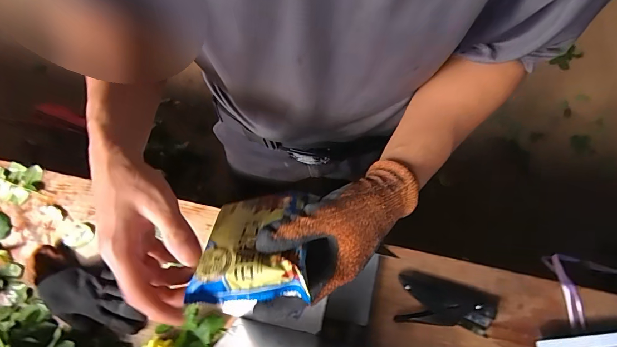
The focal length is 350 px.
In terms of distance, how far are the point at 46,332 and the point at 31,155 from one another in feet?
3.617

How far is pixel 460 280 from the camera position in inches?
22.65

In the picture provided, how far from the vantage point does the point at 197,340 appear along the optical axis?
0.569 meters

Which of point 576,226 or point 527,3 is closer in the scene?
point 527,3

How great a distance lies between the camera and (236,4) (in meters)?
0.256

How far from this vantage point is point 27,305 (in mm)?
596

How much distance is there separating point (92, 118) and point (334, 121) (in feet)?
0.791

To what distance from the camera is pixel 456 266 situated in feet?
1.924

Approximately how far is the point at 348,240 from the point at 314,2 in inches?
7.08

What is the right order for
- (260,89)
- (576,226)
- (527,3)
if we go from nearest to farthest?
1. (527,3)
2. (260,89)
3. (576,226)

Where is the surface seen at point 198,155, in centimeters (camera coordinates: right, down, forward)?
(-47.1, -7.5, 151.8)

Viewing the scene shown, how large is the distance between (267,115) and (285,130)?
1.40 inches

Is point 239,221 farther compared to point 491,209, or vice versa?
point 491,209

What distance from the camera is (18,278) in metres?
0.599

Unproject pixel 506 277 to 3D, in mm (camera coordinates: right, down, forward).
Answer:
(326, 171, 584)

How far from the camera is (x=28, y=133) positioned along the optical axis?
1419mm

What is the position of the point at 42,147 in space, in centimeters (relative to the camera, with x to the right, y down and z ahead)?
(-108.2, -10.8, 144.2)

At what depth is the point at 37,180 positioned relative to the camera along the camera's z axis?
2.039 feet

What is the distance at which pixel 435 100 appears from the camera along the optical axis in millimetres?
334

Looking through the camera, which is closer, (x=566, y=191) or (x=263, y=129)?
(x=263, y=129)

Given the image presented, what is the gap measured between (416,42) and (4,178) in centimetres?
70.4

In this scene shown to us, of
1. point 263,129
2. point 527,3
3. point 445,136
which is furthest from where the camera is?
point 263,129

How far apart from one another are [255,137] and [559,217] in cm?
133.5
